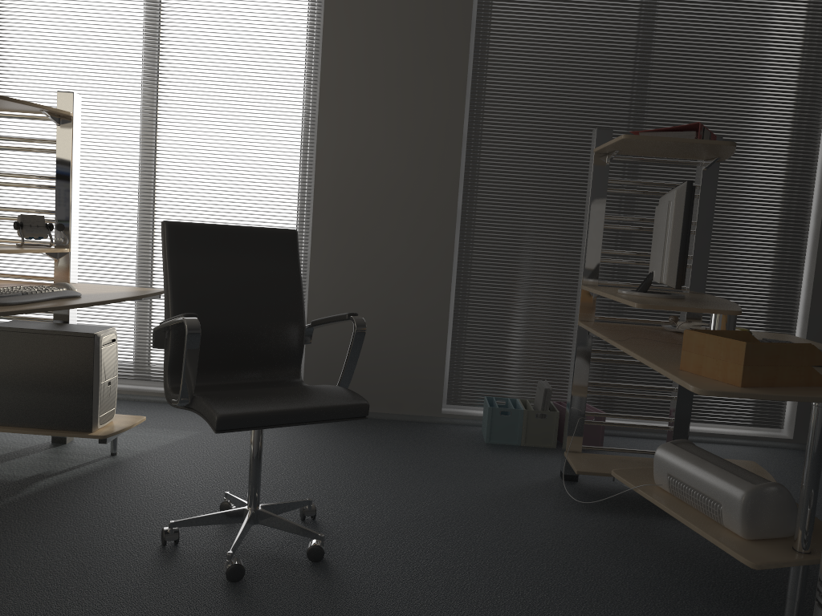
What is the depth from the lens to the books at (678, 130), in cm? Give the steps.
Opposite edges: (630, 131), (716, 137)
Real size parallel to the image plane ≈ 34.3 cm
Size in the image = sqrt((716 - 630)^2 + (137 - 131)^2) = 86 px
Focal length ≈ 710 px
Distance = focal length * real size / size in the image = 710 * 34.3 / 86 = 283.2 cm
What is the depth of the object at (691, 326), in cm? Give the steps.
Opposite edges: (677, 328), (708, 325)
Real size parallel to the image plane ≈ 13.5 cm
Size in the image = sqrt((708 - 677)^2 + (328 - 325)^2) = 31 px
Distance = focal length * real size / size in the image = 710 * 13.5 / 31 = 309.2 cm
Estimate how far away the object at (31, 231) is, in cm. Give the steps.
Opposite edges: (13, 227), (54, 227)
Real size parallel to the image plane ≈ 17.5 cm
Size in the image = 54 - 13 = 41 px
Distance = focal length * real size / size in the image = 710 * 17.5 / 41 = 303.0 cm
